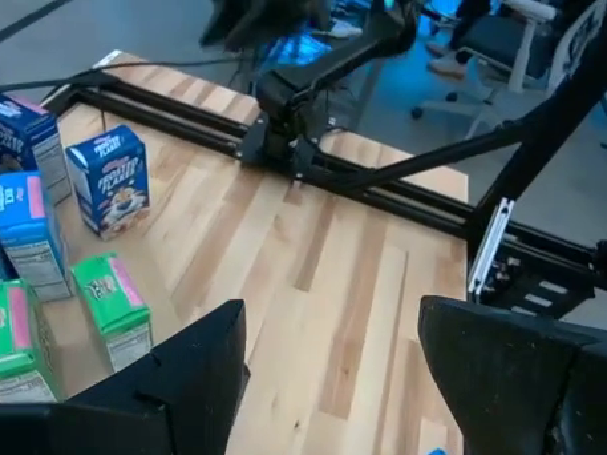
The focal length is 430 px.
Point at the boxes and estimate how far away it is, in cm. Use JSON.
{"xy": [9, 226], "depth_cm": 37.6}
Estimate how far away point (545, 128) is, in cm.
58.4
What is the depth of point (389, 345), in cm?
60.8
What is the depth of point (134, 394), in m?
0.061
